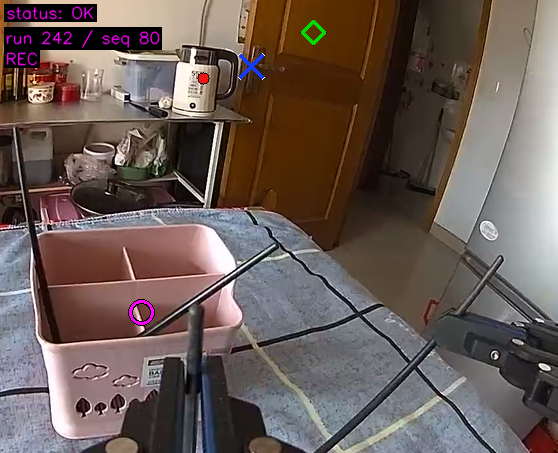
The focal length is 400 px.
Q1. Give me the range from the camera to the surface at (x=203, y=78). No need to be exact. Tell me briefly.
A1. 48 inches from the camera.

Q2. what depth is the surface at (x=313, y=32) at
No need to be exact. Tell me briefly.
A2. Somewhere near 60 inches.

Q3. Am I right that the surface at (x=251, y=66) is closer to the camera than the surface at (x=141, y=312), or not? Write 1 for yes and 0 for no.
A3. 0

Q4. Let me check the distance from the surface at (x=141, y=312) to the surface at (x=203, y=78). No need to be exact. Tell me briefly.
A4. About 43 inches, straight-line.

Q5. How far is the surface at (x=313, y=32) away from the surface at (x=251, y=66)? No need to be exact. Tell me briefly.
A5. It's about 13 inches.

